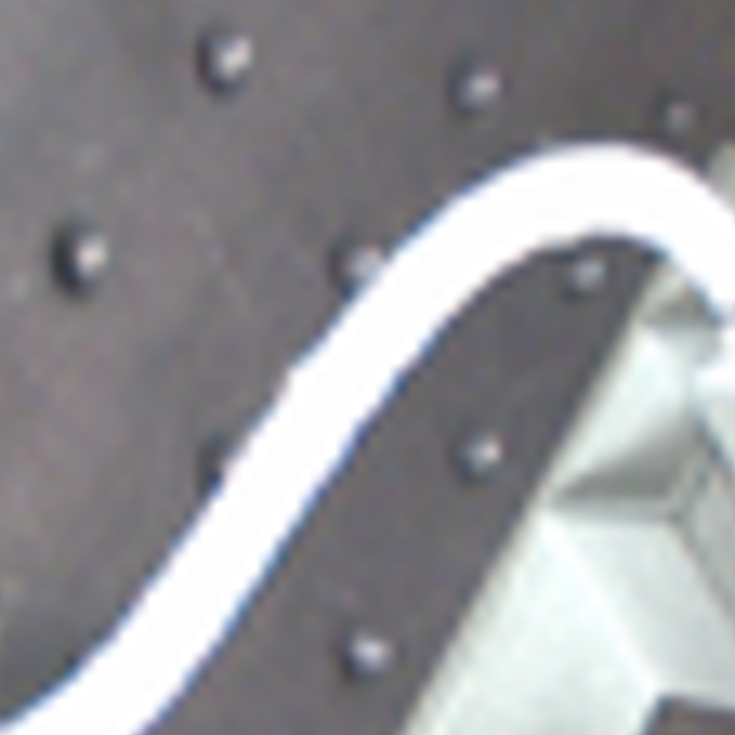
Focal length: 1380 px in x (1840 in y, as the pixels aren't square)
pixel x=426, y=177 to pixel x=689, y=59 dist (centimetres) = 4.8
depth of pixel x=400, y=242 (centimetres) = 16.5
pixel x=85, y=570 ↔ pixel x=400, y=242 distance (centimetres) = 4.9
